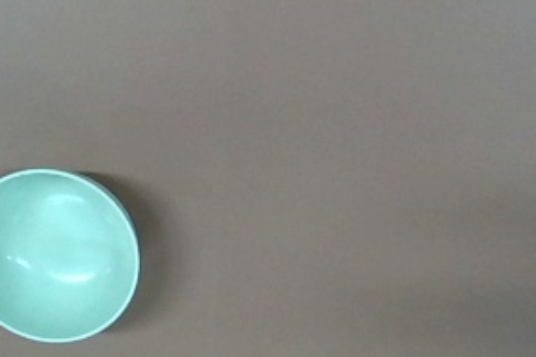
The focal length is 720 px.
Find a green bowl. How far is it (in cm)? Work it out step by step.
Pixel: (47, 240)
Edge pixels: (49, 170), (49, 341)
Apparent size = 341 - 170 = 171 px
Real size ~ 13.1 cm
Depth = focal length * real size / apparent size = 720 * 13.1 / 171 = 55.2 cm
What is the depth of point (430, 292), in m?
0.577
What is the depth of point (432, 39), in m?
0.534
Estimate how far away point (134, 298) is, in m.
0.590
